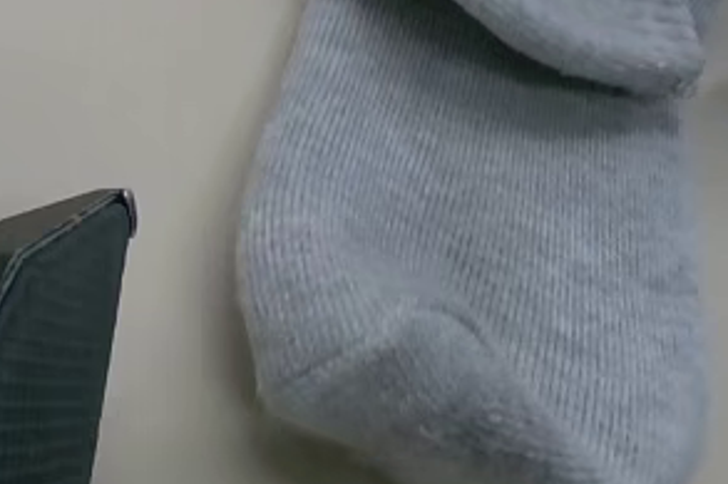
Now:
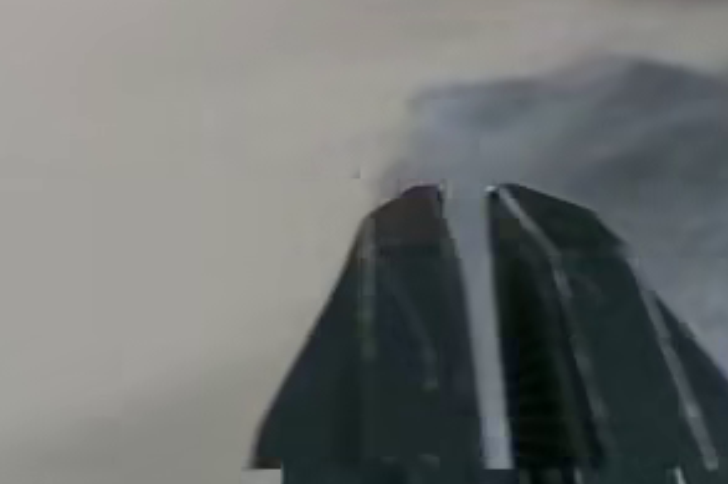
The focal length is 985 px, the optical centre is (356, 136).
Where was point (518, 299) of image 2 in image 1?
on the gripper
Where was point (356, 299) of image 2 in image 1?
on the gripper
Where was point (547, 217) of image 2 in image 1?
on the gripper
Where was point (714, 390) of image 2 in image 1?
on the gripper
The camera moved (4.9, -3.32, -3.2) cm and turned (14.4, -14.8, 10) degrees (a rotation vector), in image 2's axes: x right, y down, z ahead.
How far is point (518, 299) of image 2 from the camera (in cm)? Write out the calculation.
Same point in image 1: it moves with the camera, so can't triangulate
Estimated depth ≈ 7.9 cm
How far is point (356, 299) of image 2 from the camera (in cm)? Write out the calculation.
Same point in image 1: it moves with the camera, so can't triangulate
Estimated depth ≈ 7.6 cm
